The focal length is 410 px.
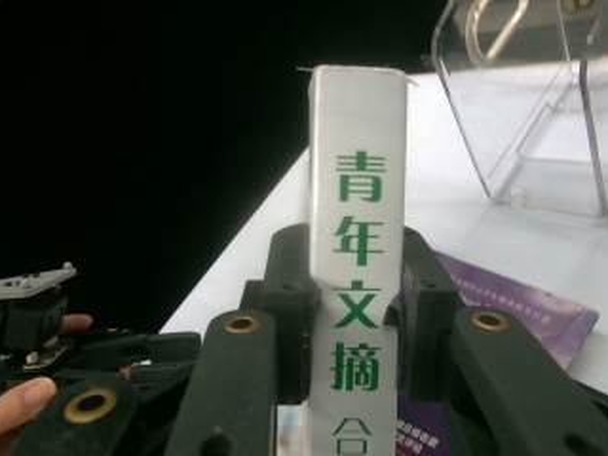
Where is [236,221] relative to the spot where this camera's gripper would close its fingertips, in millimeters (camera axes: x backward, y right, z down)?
(-1279, -236, -29)

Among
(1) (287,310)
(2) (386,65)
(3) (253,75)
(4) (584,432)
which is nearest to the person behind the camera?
(4) (584,432)

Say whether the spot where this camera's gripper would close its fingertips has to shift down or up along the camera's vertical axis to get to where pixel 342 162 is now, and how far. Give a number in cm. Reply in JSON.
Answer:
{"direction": "up", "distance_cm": 2.0}

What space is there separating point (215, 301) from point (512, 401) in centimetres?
41.0

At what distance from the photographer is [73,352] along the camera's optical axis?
11.72 inches

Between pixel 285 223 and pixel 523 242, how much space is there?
0.246m

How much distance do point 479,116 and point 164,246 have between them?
1103mm

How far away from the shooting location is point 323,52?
1.470 metres

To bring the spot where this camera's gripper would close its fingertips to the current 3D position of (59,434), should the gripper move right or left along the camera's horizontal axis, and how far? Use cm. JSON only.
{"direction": "left", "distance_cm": 4.0}

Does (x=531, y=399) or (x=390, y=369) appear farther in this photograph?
(x=390, y=369)

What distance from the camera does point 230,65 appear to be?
4.130ft

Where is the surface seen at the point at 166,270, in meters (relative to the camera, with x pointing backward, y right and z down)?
(-1.255, -0.418, 0.130)

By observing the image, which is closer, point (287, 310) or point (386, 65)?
point (287, 310)

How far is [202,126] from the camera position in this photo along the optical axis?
1.241 m

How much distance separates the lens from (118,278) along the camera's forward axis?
45.80 inches

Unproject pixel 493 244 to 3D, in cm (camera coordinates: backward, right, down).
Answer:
(-29.3, 13.4, 1.1)

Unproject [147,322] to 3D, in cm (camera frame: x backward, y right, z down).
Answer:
(-124.9, -47.4, 28.4)

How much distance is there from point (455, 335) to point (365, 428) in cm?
3.1

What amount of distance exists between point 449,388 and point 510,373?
1.9 centimetres

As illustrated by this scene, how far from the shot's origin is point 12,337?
0.886 ft

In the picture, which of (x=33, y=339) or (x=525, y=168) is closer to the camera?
(x=33, y=339)

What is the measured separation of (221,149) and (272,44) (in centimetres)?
38.2

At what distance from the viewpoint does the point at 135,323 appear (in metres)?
1.227

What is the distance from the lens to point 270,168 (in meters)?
1.448

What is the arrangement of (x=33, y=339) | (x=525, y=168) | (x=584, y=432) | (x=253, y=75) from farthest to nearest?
(x=253, y=75) > (x=525, y=168) > (x=33, y=339) > (x=584, y=432)

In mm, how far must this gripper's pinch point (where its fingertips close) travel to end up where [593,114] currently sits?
176

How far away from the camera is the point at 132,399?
0.057 meters
